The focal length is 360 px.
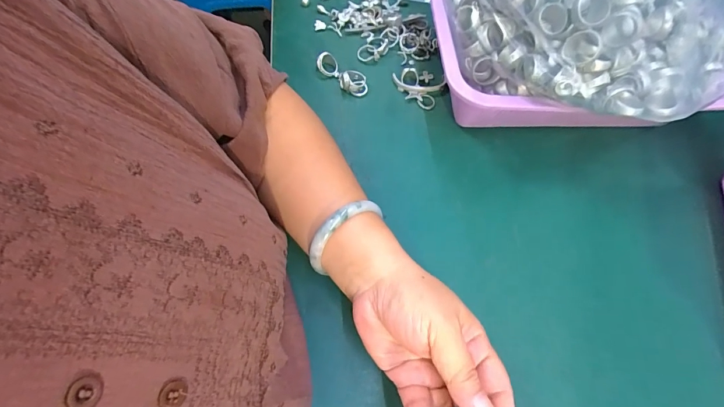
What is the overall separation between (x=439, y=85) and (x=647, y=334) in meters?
0.32

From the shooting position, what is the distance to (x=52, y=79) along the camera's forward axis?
5.63 inches

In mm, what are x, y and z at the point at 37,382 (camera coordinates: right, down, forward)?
(-120, 66, 132)

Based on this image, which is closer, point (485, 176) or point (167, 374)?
point (167, 374)

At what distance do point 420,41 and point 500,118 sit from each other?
14.8 centimetres

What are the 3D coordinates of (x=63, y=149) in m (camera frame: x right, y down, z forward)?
(-0.120, -0.022, 0.145)

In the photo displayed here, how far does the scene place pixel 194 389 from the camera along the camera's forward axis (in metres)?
0.17

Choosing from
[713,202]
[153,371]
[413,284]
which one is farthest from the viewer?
[713,202]

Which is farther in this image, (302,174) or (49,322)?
(302,174)

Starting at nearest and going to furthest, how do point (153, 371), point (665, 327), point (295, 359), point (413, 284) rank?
1. point (153, 371)
2. point (413, 284)
3. point (295, 359)
4. point (665, 327)

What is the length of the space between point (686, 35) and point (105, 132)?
430 mm

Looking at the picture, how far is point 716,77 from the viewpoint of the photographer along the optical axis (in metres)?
0.31

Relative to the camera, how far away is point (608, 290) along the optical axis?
0.35 m

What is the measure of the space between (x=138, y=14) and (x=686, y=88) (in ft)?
1.36

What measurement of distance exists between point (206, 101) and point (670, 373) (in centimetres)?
43.3

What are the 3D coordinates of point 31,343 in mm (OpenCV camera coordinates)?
(-122, 52, 133)

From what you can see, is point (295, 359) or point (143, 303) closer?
point (143, 303)

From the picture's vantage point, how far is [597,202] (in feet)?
1.24

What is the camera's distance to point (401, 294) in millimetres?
223

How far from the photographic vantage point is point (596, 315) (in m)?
0.33

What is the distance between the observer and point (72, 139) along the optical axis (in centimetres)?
14.6

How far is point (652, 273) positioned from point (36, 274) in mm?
472

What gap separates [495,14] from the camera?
310 mm
